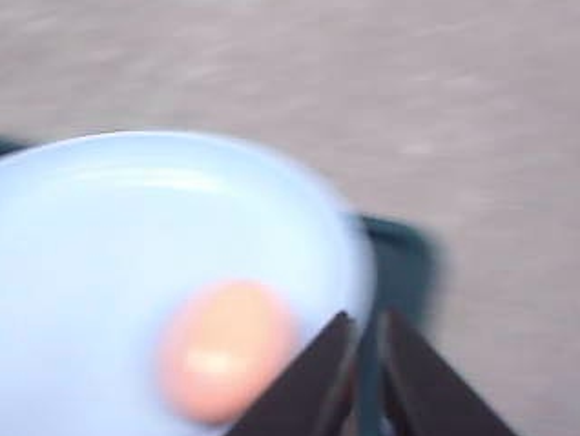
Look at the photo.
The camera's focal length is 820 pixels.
If you measured from the camera, how much farther would the spot at pixel (455, 112) be than the spot at pixel (303, 223)? Answer in centimeters. ~11.6 centimeters
How much more distant than the spot at pixel (232, 272) is the spot at pixel (13, 114)? Answer in centimeters. ~10.6 centimeters
Measure the straight-line distance from the spot at pixel (179, 186) to the spot at pixel (13, 114). Answer in centimeters. ~13.4 centimeters
The spot at pixel (179, 186) — depth? Answer in centimeters. ~41.7 centimeters
Let me know the depth of the spot at pixel (161, 197). Answer in centimeters. ~41.4 centimeters
what depth is the spot at pixel (498, 329) at
Answer in centimeters. ~37.1 centimeters
